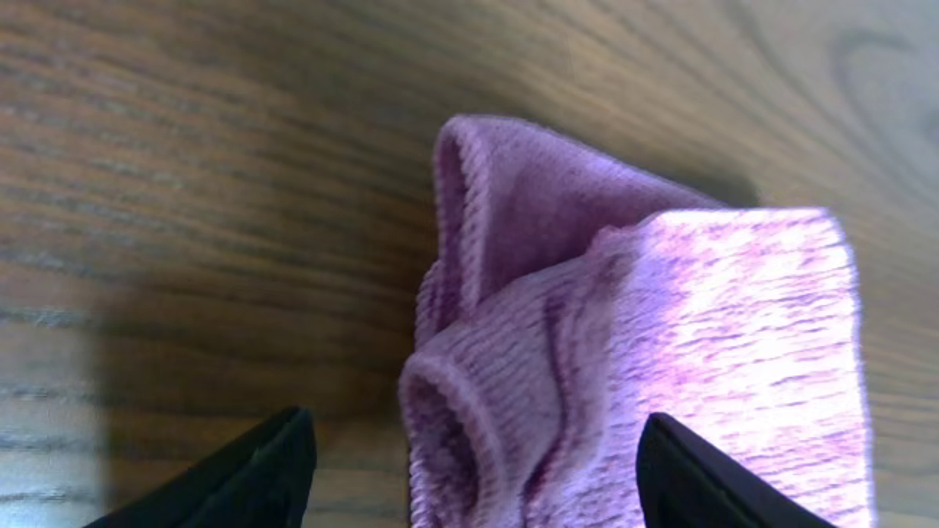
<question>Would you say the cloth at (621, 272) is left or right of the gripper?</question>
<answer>Right, no doubt.</answer>
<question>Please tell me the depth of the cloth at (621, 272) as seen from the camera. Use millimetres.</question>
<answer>98 mm from the camera.</answer>
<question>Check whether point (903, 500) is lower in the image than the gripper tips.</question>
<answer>Yes.</answer>
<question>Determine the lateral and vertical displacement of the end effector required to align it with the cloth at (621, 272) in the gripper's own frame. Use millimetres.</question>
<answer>It's 31 mm to the right and 28 mm up in the gripper's frame.</answer>
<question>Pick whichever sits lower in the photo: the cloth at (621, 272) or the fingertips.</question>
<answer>In the photo, the fingertips appear lower than the cloth at (621, 272).</answer>
